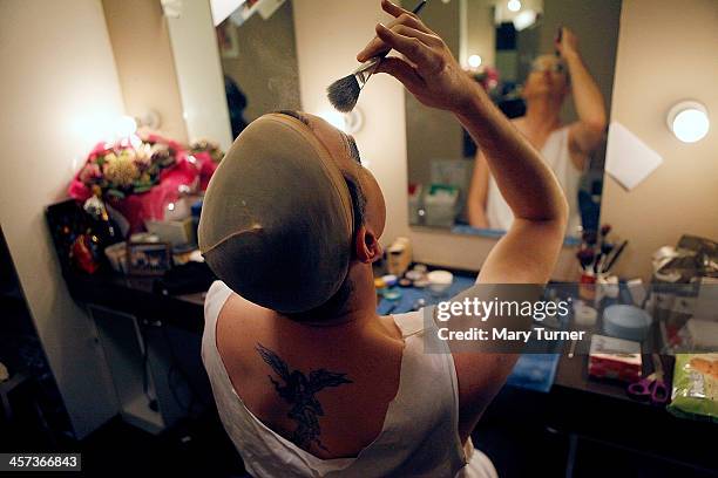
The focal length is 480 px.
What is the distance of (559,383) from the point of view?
52.3 inches

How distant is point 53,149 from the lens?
6.72ft

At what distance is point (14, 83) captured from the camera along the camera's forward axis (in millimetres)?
1888

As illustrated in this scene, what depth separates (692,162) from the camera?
1.46 m

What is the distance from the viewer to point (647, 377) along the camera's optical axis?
4.22 ft

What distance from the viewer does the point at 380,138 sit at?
192 cm

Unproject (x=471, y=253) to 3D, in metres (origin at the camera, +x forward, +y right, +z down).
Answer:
(1.92, 0.45, 0.06)

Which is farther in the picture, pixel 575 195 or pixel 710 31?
pixel 575 195

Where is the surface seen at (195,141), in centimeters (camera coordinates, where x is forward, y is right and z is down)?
(231, -79, -47)

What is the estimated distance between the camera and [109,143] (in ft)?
7.32

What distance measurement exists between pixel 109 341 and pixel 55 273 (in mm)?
434

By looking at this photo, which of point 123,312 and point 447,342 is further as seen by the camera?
point 123,312

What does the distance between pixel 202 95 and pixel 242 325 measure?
1.70 m

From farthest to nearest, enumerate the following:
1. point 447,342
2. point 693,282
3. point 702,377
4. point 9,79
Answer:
point 9,79 > point 693,282 > point 702,377 > point 447,342

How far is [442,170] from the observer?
1.83 m

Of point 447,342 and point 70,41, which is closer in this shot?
point 447,342

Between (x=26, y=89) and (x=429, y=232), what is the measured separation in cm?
172

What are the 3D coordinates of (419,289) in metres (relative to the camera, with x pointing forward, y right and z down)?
(1.86, 0.23, 0.20)

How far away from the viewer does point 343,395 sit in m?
0.72

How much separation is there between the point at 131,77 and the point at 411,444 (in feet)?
7.39

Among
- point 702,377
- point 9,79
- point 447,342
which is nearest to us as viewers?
point 447,342

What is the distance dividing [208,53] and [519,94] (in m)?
1.34

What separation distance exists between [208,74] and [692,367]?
208 centimetres
